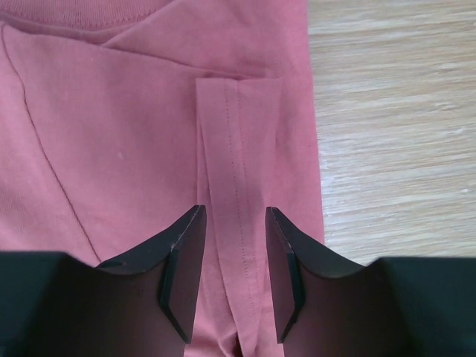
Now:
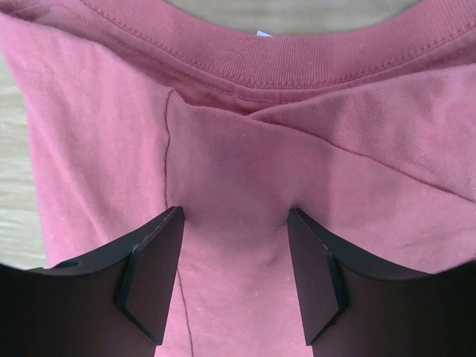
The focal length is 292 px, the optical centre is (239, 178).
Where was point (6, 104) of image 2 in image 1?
out of view
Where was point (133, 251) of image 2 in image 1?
on the gripper
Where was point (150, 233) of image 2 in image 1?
on the gripper
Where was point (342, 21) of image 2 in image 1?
out of view
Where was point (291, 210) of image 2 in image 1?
moved
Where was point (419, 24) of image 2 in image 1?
out of view
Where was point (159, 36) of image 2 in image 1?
out of view
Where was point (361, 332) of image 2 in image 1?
on the gripper
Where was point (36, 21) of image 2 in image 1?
out of view
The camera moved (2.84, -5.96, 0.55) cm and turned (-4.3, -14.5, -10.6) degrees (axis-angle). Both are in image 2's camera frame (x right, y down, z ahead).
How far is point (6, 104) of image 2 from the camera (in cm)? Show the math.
Match in image 1: out of view, so can't triangulate
Estimated depth: about 16.6 cm
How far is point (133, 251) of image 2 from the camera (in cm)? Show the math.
Match in image 1: it moves with the camera, so can't triangulate
Estimated depth: about 8.5 cm
